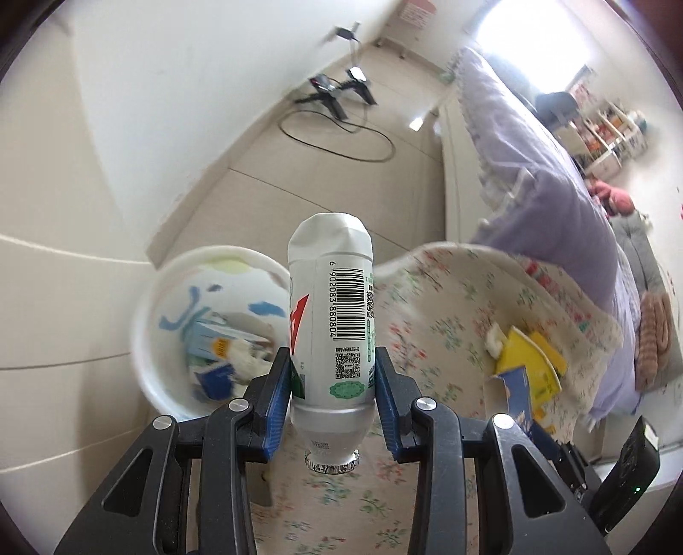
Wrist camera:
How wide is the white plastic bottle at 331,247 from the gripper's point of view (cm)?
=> About 3.4 centimetres
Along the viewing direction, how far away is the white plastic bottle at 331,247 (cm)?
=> About 10.8 centimetres
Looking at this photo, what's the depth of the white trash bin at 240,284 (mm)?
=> About 306 millimetres
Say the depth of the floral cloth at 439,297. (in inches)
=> About 12.2 inches
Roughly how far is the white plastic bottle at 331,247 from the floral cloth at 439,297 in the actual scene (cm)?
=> About 24.2 centimetres
